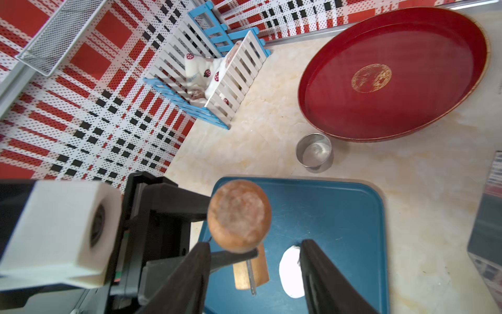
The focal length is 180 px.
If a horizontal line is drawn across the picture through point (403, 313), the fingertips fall above it.
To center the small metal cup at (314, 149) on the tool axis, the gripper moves 13 centimeters to the right and 8 centimeters down.
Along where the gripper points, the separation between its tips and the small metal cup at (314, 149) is 29 centimeters.
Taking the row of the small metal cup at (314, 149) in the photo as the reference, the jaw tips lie below it.
